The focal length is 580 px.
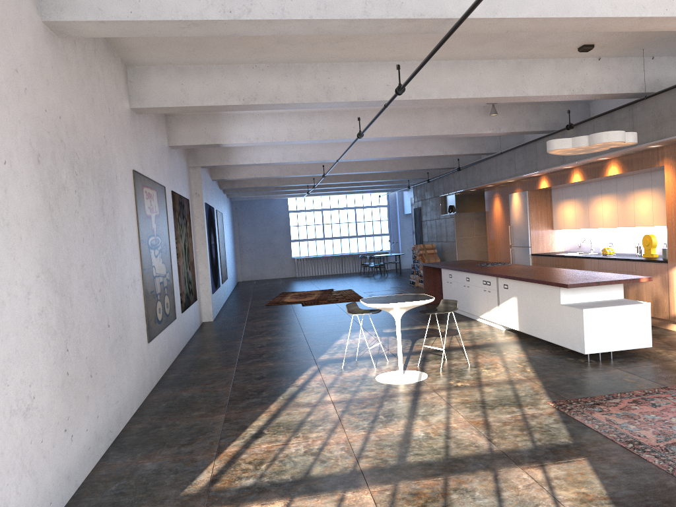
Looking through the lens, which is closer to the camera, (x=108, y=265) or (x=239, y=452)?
(x=239, y=452)

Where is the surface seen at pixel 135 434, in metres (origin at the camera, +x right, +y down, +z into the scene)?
(-2.14, 1.58, 5.52)

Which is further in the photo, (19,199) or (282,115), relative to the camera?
(282,115)

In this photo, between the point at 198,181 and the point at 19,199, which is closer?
the point at 19,199

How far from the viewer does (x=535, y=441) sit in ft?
15.3

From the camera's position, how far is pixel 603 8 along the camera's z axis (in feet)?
16.6

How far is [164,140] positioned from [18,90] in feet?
19.8

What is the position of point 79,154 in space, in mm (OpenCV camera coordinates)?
(-2420, -957, 4991)

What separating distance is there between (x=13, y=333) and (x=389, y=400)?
365 cm

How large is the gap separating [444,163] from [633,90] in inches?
342

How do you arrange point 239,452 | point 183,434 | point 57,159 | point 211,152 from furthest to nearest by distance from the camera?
point 211,152 > point 183,434 > point 239,452 > point 57,159

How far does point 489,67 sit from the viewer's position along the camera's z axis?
7897mm

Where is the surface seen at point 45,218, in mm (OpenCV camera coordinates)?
(-2223, -332, 4091)

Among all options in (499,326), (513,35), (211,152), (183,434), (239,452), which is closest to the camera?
(239,452)

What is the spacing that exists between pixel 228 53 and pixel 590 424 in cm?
557

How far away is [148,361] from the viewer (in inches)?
281

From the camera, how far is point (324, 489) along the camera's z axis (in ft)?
13.2

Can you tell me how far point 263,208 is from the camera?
1026 inches

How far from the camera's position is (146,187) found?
7.80m

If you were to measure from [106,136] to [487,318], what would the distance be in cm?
673

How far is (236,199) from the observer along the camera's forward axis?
2428cm

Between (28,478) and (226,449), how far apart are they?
1.69 m

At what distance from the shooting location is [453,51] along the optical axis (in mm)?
7404
